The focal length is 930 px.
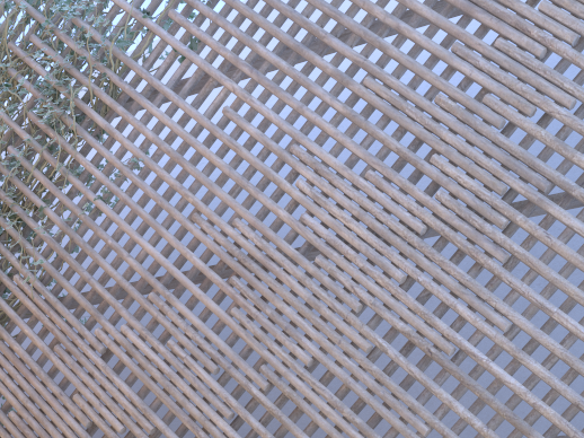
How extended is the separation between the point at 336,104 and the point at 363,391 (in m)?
1.03

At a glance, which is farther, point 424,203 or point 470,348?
point 424,203

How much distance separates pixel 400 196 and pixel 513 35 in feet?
1.94

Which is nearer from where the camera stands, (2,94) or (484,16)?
(484,16)

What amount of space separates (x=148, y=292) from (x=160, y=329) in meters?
1.44

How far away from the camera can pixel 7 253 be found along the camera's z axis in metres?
3.93

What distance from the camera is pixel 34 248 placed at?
389 cm

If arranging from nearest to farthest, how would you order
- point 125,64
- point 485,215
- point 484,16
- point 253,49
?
point 485,215 < point 484,16 < point 253,49 < point 125,64

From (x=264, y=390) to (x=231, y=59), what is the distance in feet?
4.17

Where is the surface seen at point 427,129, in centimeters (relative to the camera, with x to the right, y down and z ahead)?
(44, -26, 341)

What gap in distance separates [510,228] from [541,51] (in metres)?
0.55

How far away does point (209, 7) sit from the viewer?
4008mm

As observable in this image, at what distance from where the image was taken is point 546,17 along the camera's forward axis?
341 centimetres

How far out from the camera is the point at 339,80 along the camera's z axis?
3.63m

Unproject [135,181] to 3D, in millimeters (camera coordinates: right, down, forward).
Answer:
(-593, -128, 3809)

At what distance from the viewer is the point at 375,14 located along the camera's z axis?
3.68 m

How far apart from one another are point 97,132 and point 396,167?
130 cm

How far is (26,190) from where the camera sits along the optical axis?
402cm

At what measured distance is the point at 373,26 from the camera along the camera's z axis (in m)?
3.80

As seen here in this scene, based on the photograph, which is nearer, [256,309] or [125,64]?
[256,309]

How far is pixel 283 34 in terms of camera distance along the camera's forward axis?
150 inches

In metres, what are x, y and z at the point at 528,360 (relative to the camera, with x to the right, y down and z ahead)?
(0.72, 0.41, 2.90)

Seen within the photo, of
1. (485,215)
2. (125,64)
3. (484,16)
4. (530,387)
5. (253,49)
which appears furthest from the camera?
(125,64)
